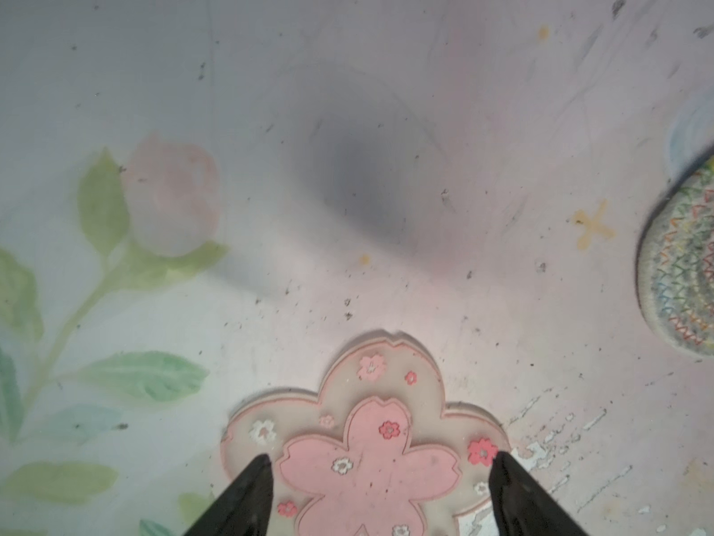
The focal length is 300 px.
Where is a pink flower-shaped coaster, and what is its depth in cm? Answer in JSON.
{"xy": [366, 454], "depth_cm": 16.4}
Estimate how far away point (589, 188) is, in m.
0.14
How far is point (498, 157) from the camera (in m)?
0.13
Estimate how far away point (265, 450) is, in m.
0.16
